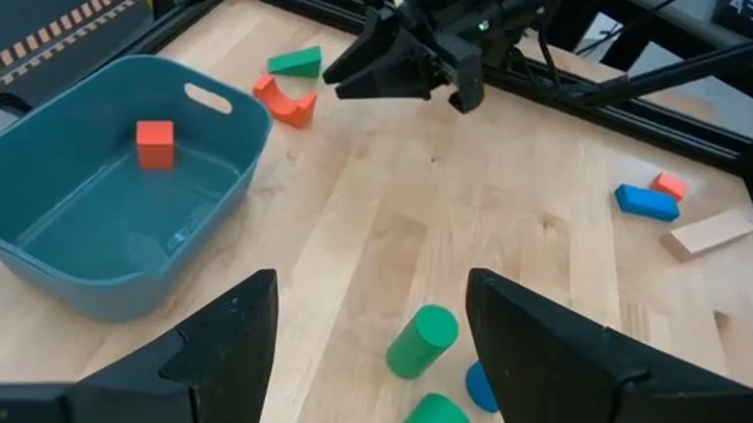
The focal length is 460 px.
[request] Suppose the image is rotated so its left edge becomes the top edge. Would the red block located at (152,129) be above or below the green cylinder located at (429,333)?
[reply] Above
[request] Swinging the camera to the right, is the red block located at (152,129) lost from view later or earlier than the middle of the current shot?
[reply] Earlier
[request] Which way should the gripper drift, left or right, to bump into the teal bin located at (96,226)?
[reply] Left
